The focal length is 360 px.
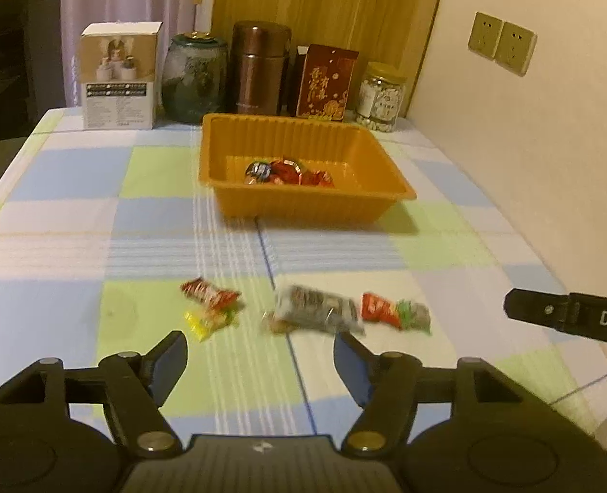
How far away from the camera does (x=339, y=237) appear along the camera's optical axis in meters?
0.455

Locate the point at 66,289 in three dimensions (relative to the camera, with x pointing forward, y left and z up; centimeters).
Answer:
(30.1, 23.4, -4.3)

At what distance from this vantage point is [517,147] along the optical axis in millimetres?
559

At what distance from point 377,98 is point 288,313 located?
56.4 cm

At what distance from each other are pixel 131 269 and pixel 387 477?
0.351 meters

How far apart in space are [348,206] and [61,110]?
60.9 cm

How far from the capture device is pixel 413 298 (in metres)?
0.400

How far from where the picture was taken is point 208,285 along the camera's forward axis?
0.334 metres

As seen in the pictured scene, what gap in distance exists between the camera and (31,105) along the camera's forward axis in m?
0.608

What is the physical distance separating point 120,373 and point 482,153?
732 mm

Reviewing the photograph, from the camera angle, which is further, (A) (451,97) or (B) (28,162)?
(A) (451,97)

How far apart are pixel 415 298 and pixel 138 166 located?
0.420m

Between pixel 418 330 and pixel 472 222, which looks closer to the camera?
pixel 418 330

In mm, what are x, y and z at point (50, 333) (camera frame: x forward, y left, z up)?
(262, 228, -80)

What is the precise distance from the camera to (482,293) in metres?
0.431

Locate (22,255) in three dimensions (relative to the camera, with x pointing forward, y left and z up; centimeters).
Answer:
(31.5, 31.2, -0.9)

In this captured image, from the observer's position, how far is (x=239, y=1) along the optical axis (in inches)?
22.62

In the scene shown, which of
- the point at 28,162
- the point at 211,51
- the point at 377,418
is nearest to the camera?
the point at 377,418

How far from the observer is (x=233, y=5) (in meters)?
0.575

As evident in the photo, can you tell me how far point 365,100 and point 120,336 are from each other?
2.177ft

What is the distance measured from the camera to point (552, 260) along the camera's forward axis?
50.2 cm

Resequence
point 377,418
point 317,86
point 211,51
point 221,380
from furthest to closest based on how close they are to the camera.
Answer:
1. point 317,86
2. point 211,51
3. point 221,380
4. point 377,418

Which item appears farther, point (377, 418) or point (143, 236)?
point (143, 236)
